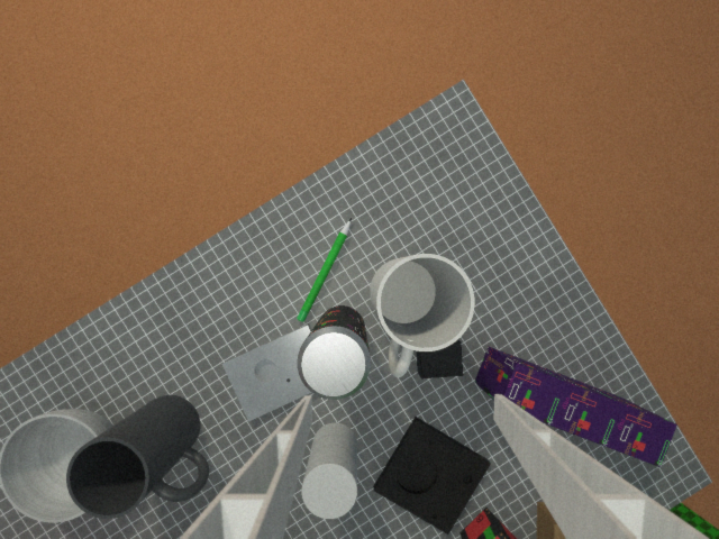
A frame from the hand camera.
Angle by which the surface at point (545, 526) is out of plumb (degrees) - 0 degrees
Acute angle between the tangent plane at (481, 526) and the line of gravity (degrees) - 0 degrees
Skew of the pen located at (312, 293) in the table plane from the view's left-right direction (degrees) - 64 degrees
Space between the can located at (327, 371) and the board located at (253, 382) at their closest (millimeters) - 4 millimeters
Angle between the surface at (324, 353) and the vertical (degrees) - 90 degrees
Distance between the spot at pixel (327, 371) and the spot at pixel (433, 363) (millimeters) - 154 millimeters
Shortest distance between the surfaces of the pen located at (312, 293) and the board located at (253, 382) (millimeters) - 4 millimeters
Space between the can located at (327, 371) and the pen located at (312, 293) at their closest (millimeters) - 14 millimeters
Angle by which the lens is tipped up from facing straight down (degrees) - 1 degree
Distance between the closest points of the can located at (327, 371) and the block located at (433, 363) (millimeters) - 58 millimeters
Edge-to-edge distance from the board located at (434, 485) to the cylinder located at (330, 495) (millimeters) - 37 millimeters
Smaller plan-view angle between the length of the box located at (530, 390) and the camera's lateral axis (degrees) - 21 degrees
